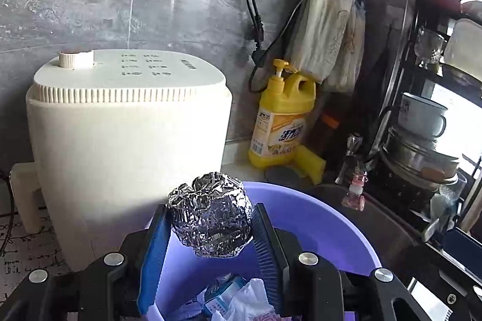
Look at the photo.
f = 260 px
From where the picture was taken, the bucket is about 20.9cm away.
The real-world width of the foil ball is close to 3.6cm.
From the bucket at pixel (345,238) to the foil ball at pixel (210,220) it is 17.1cm.
